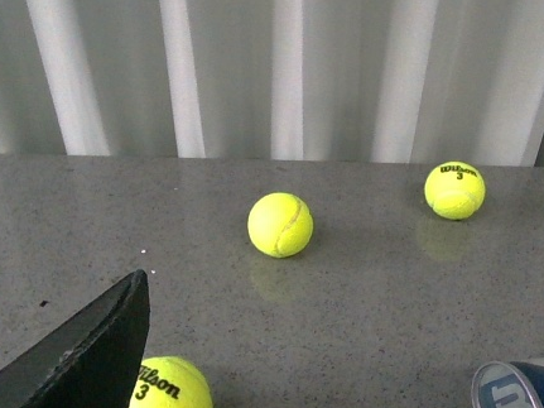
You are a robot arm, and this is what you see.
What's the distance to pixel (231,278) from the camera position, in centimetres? 50.7 cm
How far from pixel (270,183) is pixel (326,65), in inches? 6.6 in
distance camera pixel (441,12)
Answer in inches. 23.2 in
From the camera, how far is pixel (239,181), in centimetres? 66.6 cm
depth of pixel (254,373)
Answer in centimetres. 41.1 cm
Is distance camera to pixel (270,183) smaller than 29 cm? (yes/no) no
